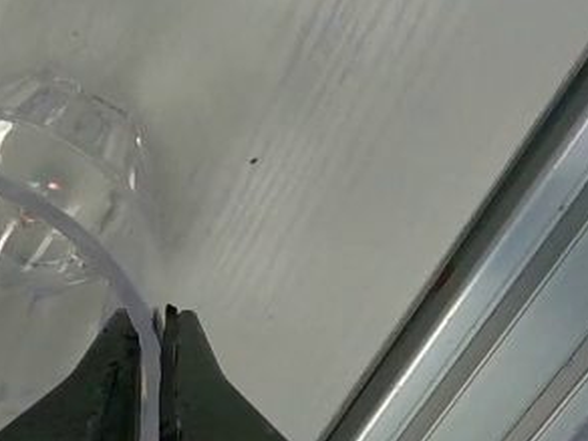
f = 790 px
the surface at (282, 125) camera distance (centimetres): 20.7
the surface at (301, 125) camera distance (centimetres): 20.7
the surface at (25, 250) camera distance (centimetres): 20.8
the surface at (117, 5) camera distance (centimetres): 19.1
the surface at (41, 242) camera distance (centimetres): 20.7
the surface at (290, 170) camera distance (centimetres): 21.2
